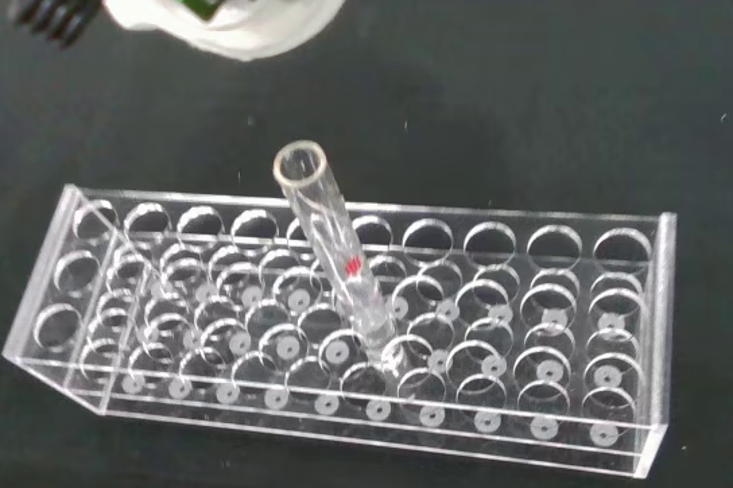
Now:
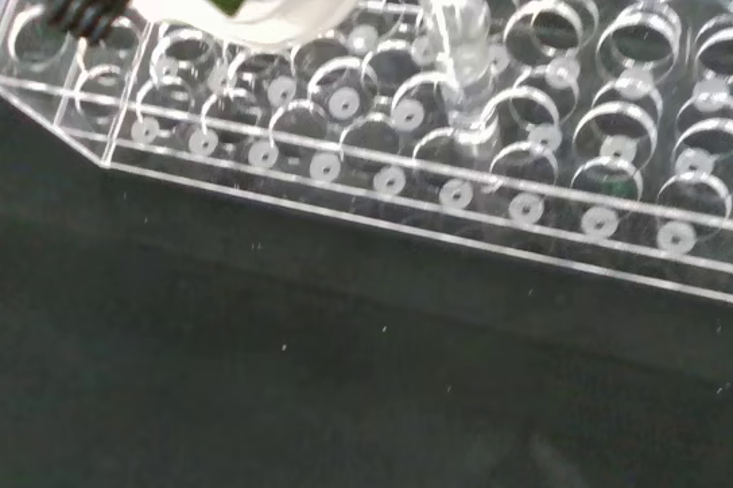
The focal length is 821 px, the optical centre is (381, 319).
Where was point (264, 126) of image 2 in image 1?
[227, 376]
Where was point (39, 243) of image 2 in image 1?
[48, 481]
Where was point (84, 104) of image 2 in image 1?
[87, 371]
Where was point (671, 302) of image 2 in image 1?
[548, 477]
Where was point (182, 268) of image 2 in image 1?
out of view
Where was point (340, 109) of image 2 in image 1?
[285, 352]
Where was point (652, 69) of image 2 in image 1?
[510, 306]
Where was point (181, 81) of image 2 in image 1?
[162, 345]
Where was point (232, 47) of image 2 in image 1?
[201, 318]
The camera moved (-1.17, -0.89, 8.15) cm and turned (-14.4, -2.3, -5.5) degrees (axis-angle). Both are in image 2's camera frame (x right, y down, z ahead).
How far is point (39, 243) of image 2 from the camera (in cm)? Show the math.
In image 1: (48, 481)
Lens distortion: small
Without the rotation = (48, 481) rotated by (14.4, 2.3, 5.5) degrees = (86, 242)
Parallax in x = 86 - 39 = 47 px
Pixels from centre = 86 - 381 = -295 px
Depth = (focal length * move right - pixels from centre * move ahead) / parallax = (821 * (-1.17) - (-295) * 8.15) / 47 = (-960.57 - (-2404.25)) / 47 = 1443.68 / 47 = 30.7 cm
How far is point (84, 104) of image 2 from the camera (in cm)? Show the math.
In image 1: (87, 371)
Lens distortion: small
Without the rotation = (87, 371) rotated by (14.4, 2.3, 5.5) degrees = (125, 136)
Parallax in x = 125 - 84 = 41 px
Pixels from centre = 125 - 381 = -256 px
Depth = (focal length * move right - pixels from centre * move ahead) / parallax = (821 * (-1.17) - (-256) * 8.15) / 41 = (-960.57 - (-2086.4)) / 41 = 1125.83 / 41 = 27.5 cm
